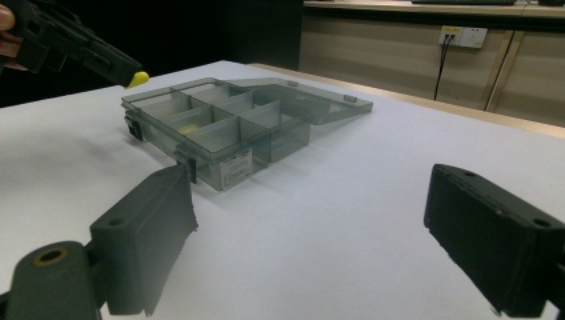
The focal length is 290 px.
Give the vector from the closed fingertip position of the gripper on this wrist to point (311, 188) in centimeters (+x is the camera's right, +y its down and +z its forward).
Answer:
(1.7, 1.9, 14.7)

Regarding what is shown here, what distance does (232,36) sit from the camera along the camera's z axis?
103.0 centimetres

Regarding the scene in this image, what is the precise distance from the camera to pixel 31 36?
0.746ft

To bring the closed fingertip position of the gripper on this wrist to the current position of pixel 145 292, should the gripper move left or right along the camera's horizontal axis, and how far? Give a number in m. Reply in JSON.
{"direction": "left", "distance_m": 0.041}

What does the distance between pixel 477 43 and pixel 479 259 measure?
56.77 inches

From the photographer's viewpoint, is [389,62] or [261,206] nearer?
[261,206]

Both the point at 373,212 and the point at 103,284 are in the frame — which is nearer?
the point at 103,284

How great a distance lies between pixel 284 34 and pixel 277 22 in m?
0.071

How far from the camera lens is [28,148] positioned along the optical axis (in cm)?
32.6

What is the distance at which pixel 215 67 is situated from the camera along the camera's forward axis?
25.66 inches

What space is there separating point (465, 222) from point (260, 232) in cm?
15.2

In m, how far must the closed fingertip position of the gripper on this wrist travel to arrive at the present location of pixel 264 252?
0.104

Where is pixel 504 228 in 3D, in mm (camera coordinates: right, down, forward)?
(53, 16, 68)

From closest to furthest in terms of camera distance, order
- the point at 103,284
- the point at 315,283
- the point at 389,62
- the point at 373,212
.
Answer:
the point at 103,284
the point at 315,283
the point at 373,212
the point at 389,62

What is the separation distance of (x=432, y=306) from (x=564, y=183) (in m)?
0.207

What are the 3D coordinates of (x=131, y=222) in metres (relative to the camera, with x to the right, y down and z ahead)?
(-0.034, 0.014, 0.064)

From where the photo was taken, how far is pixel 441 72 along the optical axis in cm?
133.0

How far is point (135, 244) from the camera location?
0.064 metres

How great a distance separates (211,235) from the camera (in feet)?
0.693

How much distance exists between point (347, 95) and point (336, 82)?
0.185m

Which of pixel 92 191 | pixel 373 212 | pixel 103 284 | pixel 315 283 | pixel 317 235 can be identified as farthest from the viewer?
pixel 92 191

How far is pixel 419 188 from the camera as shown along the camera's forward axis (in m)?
0.258

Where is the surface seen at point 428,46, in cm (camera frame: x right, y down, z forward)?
(66.7, -51.7, 131.2)

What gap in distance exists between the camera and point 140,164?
294 mm

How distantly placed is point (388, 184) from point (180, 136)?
192 millimetres

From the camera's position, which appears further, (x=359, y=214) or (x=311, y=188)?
(x=311, y=188)

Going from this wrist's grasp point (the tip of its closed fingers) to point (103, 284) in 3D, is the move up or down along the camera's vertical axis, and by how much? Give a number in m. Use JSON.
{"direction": "down", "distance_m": 0.022}
